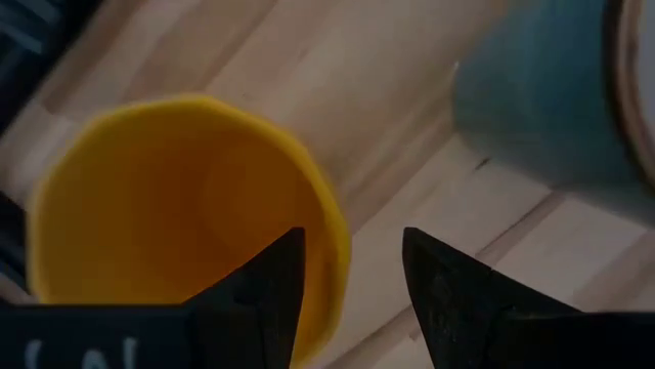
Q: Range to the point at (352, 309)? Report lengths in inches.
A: 7
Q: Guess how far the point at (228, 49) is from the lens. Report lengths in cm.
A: 17
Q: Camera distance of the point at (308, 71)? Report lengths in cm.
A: 17
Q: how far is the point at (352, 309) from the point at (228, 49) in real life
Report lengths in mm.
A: 154
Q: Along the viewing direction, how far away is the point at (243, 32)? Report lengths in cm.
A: 17
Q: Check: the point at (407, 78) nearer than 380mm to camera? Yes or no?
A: Yes.
